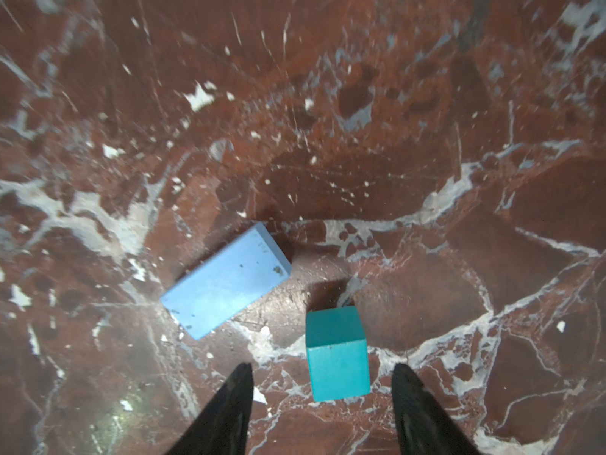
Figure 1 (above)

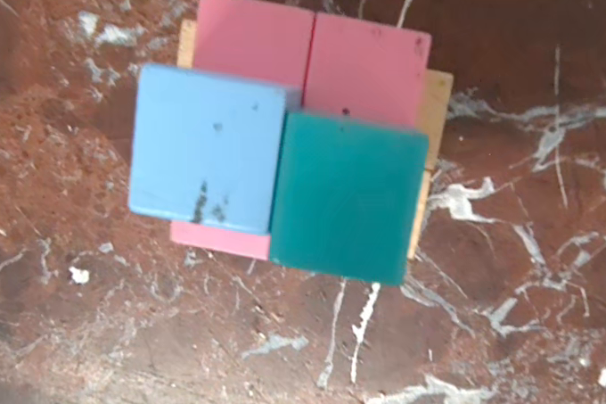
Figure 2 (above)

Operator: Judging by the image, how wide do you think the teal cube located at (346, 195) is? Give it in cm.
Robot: 2.9 centimetres
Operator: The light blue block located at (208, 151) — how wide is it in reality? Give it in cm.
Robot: 3.0 centimetres
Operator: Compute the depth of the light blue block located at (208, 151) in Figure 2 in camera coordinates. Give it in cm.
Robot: 12.3 centimetres
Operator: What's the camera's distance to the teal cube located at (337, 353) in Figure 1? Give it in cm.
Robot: 12.5 centimetres
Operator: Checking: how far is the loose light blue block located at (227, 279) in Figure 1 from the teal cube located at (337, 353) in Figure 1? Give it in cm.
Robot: 6.4 centimetres
